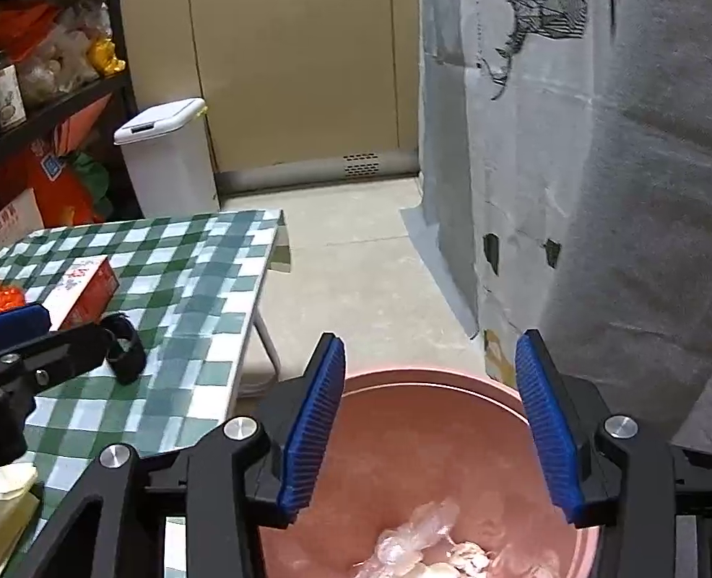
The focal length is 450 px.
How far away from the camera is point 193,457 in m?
0.075

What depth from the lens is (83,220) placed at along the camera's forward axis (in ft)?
3.016

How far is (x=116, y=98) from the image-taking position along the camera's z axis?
103.9 cm

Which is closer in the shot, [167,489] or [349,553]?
[167,489]

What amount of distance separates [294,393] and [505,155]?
42.7 cm

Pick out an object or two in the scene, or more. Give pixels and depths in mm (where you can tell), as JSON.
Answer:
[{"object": "black band", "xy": [126, 340]}, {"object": "pink bin", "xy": [415, 399], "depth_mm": 367}, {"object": "green checked tablecloth", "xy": [190, 268], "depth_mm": 452}, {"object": "white lidded bin", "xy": [165, 161], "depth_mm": 970}, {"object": "covered appliance", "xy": [681, 123], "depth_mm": 152}]

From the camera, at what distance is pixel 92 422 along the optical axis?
297 millimetres

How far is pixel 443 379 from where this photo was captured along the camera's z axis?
1.158 feet

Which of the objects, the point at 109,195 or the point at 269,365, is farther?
the point at 109,195

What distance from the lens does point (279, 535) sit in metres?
0.324

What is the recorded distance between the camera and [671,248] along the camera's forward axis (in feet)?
0.593

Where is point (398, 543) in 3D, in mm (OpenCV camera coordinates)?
(36, 290, 443)

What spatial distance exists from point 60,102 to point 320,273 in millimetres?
721

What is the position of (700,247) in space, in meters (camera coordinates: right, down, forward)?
(0.165, -0.016, 0.167)

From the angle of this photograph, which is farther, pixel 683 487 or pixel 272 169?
pixel 272 169

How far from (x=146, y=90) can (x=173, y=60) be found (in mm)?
118

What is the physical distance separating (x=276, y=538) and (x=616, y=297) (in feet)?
1.013

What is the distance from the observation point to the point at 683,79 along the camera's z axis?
14.2cm
